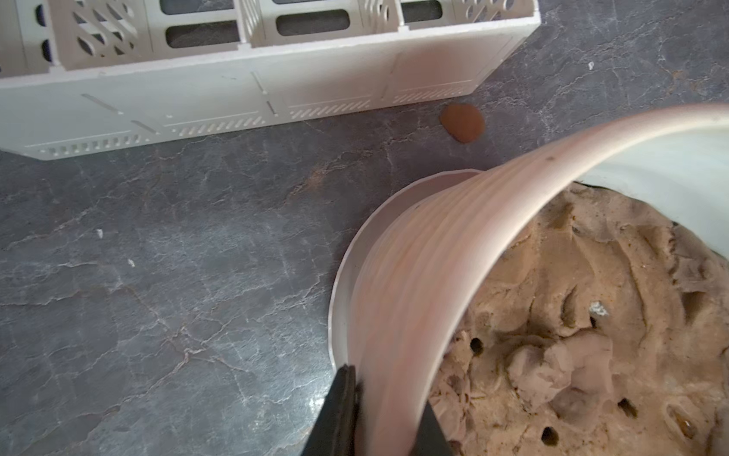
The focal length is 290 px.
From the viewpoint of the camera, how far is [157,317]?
0.715 ft

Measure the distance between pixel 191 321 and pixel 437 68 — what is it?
0.791 ft

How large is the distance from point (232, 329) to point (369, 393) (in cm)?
18.5

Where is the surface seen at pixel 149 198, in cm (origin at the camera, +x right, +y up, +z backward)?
(-15.6, 2.1, -21.7)

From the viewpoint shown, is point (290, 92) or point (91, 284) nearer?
point (290, 92)

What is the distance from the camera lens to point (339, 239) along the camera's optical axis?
9.10 inches

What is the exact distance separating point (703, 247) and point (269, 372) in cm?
26.6

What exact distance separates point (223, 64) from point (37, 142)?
0.456 ft

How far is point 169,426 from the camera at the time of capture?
219mm

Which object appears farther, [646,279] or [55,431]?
[55,431]

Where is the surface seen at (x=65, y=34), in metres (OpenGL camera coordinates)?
(-0.139, 0.084, -0.137)

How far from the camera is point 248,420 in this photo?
224 millimetres

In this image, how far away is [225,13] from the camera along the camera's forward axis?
0.715ft

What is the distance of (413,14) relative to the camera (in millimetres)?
234

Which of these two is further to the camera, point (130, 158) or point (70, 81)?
point (130, 158)

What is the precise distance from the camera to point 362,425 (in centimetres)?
6.9

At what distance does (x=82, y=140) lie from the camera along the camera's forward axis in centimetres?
19.2

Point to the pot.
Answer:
[431,277]
